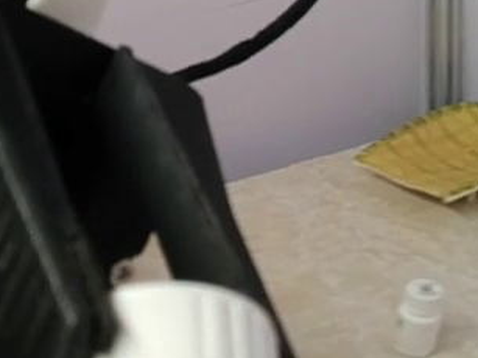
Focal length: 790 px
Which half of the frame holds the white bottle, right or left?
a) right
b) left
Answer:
a
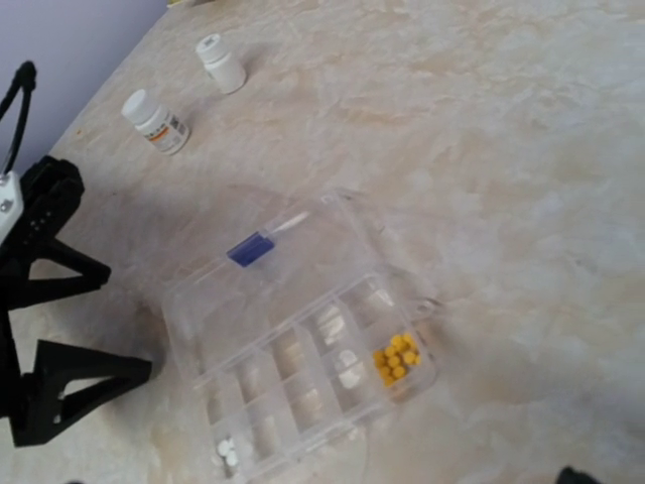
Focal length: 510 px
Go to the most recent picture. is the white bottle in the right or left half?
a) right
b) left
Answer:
b
